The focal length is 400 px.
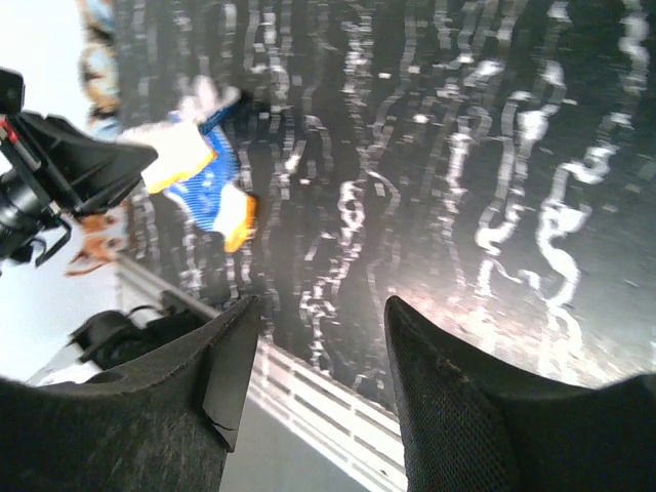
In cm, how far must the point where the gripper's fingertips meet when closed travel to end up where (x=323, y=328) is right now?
26.8

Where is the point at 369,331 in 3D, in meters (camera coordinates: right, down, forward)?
(0.037, 0.074, 0.368)

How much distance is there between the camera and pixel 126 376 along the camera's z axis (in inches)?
2.82

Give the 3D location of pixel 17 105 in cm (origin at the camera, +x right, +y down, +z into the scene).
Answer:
(-30.1, -14.1, 38.5)

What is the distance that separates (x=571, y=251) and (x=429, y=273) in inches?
3.96

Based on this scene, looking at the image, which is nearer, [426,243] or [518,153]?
[518,153]

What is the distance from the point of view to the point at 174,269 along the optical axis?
629mm

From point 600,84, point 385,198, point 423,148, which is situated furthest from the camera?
point 385,198

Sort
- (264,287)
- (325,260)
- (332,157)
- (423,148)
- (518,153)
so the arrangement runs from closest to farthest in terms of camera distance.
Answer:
(518,153)
(423,148)
(332,157)
(325,260)
(264,287)

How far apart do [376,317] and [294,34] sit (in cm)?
27.3

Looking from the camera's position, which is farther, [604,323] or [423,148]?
[423,148]

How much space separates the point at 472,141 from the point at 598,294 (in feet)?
0.409

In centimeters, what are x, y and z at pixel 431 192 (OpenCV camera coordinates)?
(7.7, -4.4, 30.3)

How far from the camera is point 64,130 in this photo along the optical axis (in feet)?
1.218

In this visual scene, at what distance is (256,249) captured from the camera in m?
0.469

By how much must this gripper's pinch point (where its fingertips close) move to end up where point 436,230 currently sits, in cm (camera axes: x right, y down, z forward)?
(8.4, -3.5, 15.6)

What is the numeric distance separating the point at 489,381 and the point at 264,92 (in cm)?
40.4

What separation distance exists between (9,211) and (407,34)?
378 mm

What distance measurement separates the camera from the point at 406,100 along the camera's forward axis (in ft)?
1.002

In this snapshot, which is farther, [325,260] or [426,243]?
[325,260]

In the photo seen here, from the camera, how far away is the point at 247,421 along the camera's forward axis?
0.545 metres

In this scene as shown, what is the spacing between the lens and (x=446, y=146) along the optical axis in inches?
11.37

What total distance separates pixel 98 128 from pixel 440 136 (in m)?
0.682

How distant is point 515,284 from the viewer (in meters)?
0.271

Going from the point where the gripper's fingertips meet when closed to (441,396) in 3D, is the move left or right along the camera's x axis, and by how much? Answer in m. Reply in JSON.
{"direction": "right", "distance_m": 0.025}

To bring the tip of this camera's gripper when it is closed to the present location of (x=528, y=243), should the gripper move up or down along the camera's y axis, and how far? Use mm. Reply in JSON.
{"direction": "up", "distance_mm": 24}

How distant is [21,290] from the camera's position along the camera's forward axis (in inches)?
27.30
